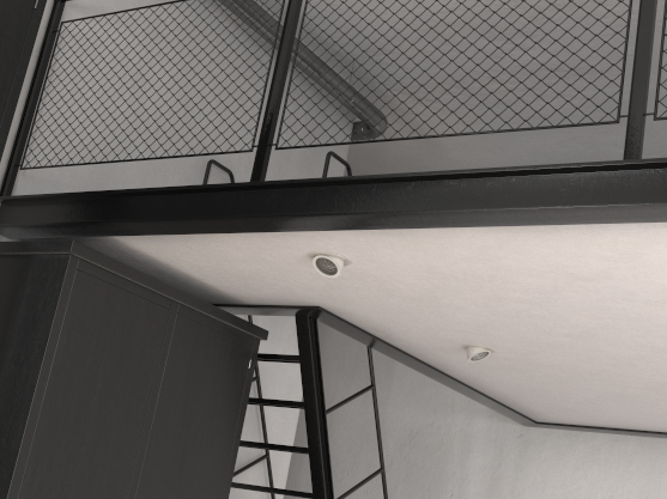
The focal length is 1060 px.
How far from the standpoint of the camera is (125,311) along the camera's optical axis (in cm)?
468

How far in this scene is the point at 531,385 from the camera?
616cm

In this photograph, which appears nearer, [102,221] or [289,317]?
[102,221]

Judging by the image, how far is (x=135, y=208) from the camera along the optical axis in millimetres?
4375

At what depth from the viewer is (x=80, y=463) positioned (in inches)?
176

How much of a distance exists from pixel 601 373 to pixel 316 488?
5.24 feet

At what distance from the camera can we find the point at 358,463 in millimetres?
8192

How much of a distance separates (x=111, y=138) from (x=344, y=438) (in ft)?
12.3

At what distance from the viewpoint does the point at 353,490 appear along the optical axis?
571 centimetres

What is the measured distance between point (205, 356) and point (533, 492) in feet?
10.6

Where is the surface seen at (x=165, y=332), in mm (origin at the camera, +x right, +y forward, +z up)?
(-770, 4898, -380)

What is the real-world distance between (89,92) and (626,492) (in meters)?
4.32

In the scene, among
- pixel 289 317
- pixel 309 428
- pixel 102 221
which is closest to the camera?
pixel 102 221

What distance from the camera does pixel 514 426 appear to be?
7602 mm

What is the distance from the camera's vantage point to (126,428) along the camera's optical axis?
15.4 feet

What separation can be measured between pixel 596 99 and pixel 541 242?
138 inches

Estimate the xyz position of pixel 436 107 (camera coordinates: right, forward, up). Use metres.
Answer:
(0.72, 7.44, 1.00)

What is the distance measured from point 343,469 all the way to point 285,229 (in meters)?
4.61

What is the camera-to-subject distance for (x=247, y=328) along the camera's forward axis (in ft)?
17.6

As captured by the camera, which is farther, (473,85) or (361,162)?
(361,162)

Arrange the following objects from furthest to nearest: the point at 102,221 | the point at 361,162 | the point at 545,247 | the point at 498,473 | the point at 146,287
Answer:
the point at 361,162 > the point at 498,473 > the point at 146,287 > the point at 102,221 > the point at 545,247

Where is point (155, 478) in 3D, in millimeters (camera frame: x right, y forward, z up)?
(-807, 4829, -1036)

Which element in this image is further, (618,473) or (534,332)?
(618,473)
